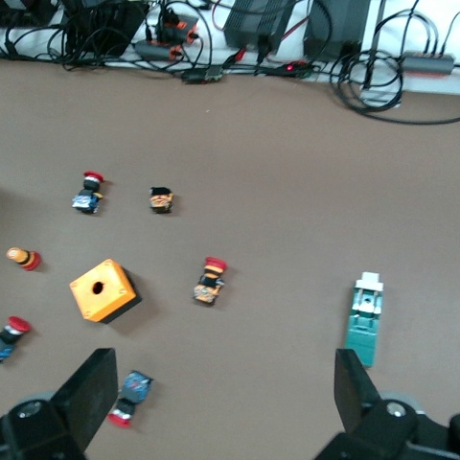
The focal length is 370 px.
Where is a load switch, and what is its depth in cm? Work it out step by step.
Pixel: (364, 320)
Opposite edges: (347, 316), (380, 321)
Size in pixels = √((380 − 347)² + (321 − 316)²) = 33 px
Physical size ≈ 4.7 cm
Distance from the camera = focal length × physical size ÷ size in pixels = 370 × 4.7 ÷ 33 = 52.7 cm
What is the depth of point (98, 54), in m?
0.88
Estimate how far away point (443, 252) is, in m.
0.61
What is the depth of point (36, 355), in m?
0.64
